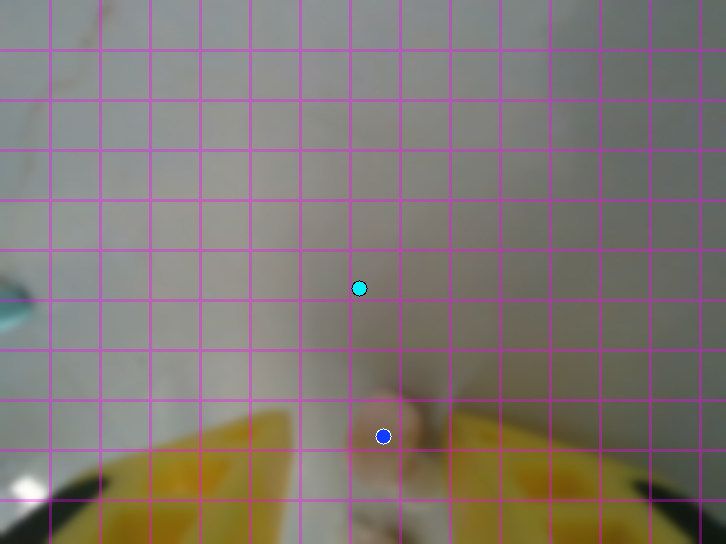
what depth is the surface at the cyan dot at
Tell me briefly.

Around 9.0 centimeters.

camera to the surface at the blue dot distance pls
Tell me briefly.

The surface at the blue dot sits about 8.7 centimeters away.

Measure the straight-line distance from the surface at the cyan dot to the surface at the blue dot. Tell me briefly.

My estimate is 3.0 centimeters.

